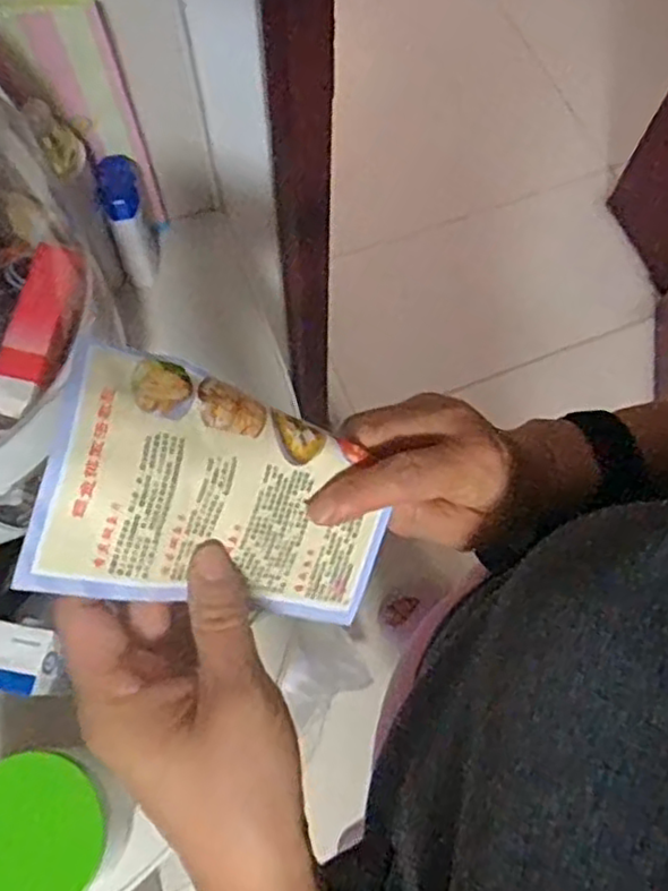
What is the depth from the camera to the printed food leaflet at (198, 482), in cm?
28.6
